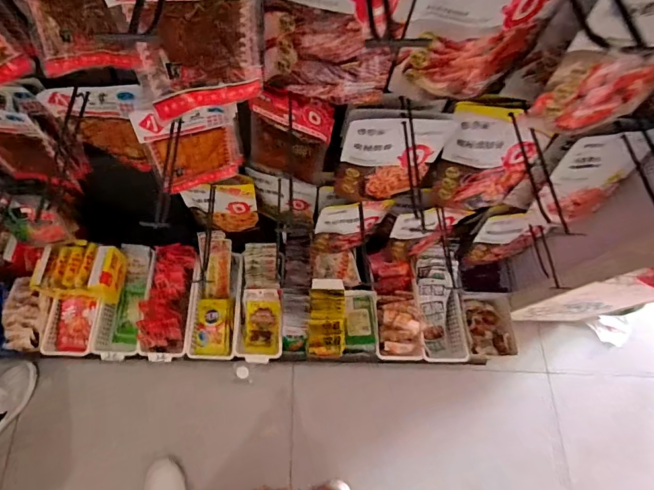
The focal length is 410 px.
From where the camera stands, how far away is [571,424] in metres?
1.673

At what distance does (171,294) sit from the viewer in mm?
1080

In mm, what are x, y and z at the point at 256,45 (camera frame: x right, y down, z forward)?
(-87, -244, 475)

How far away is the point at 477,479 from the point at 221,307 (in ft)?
3.078

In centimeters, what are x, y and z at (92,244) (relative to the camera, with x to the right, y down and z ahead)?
(-60.5, -0.1, 98.6)

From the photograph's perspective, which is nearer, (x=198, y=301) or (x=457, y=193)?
(x=457, y=193)

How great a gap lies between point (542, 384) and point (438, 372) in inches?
11.13

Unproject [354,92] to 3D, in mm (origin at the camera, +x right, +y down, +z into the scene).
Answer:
(35, -211, 555)

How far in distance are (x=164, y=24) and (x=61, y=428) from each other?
183.1cm

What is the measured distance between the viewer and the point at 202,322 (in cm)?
110.3

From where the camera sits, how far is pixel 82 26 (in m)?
0.464

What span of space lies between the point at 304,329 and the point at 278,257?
0.209 meters

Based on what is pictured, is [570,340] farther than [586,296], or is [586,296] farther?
[570,340]

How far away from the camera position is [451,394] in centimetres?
135.0

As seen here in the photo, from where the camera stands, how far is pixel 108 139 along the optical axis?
73.3 centimetres

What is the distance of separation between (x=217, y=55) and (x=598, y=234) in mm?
748

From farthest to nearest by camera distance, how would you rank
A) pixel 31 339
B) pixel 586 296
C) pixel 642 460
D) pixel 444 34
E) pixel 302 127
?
pixel 642 460
pixel 586 296
pixel 31 339
pixel 302 127
pixel 444 34

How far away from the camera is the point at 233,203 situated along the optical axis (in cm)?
93.3

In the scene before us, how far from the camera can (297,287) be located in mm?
1068

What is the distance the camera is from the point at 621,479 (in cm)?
170.7

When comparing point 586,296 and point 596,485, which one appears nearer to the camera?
point 586,296

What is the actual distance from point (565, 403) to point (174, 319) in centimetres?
145.0

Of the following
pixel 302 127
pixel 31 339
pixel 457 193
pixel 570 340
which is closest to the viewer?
pixel 302 127
